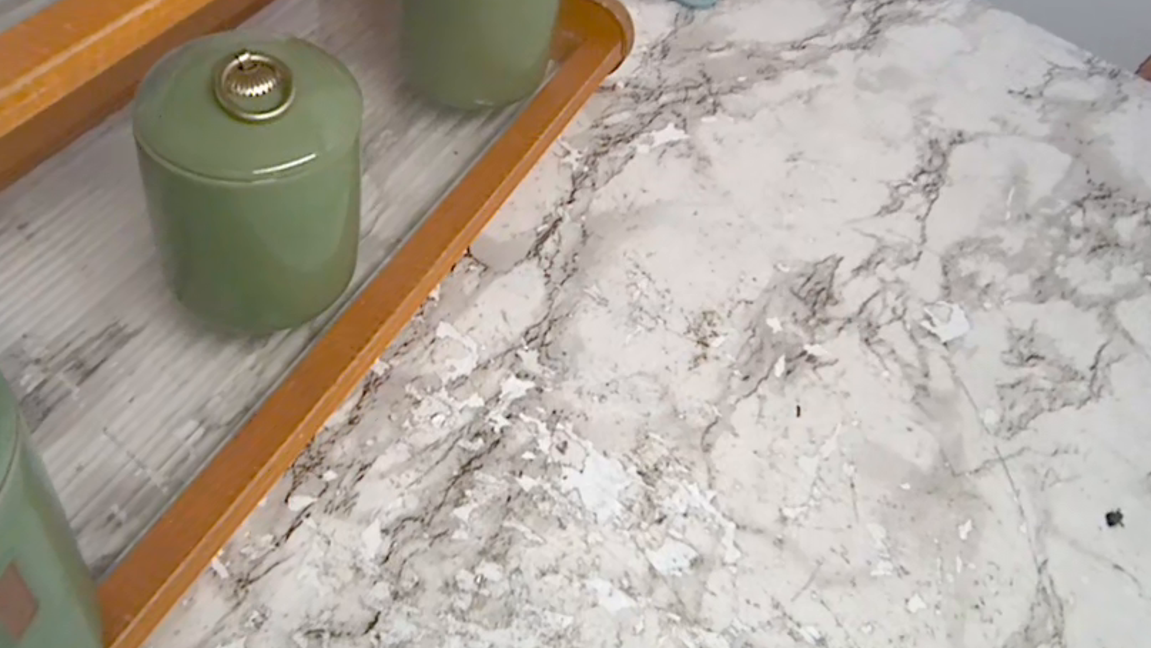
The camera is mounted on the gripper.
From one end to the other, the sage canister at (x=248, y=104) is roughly 10 cm.
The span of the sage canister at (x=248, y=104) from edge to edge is 7 cm.
